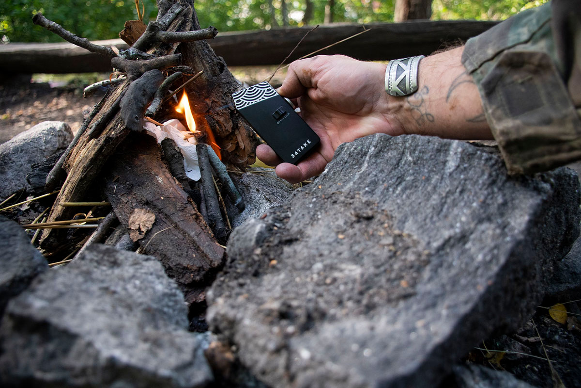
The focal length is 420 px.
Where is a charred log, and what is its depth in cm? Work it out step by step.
Position in the image: (169, 213)
Opposite edges: (122, 151), (205, 282)
Size in pixels = √((205 - 122)² + (282 - 151)²) = 155 px
Real size ≈ 15.2 cm
Distance from the camera = focal length · real size / size in pixels = 420 · 15.2 / 155 = 41.2 cm
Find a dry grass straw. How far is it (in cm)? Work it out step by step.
Position in the image: (62, 223)
Opposite edges: (22, 227), (104, 218)
Size in pixels = √((104 - 22)² + (227 - 218)²) = 82 px
Real size ≈ 8.2 cm
Distance from the camera = focal length · real size / size in pixels = 420 · 8.2 / 82 = 42.0 cm
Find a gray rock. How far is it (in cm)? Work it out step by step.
Position in the image: (258, 194)
Opposite edges: (230, 219), (279, 178)
Size in pixels = √((279 - 230)² + (219 - 178)²) = 64 px
Real size ≈ 7.7 cm
Distance from the camera = focal length · real size / size in pixels = 420 · 7.7 / 64 = 50.5 cm
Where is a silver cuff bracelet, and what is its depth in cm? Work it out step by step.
Position in the image: (402, 76)
Opposite edges: (391, 95), (413, 56)
Size in pixels = √((413 - 391)² + (95 - 56)²) = 45 px
Real size ≈ 4.8 cm
Distance from the camera = focal length · real size / size in pixels = 420 · 4.8 / 45 = 44.8 cm
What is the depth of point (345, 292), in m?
0.28
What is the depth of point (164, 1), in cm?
52.5
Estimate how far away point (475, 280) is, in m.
0.27
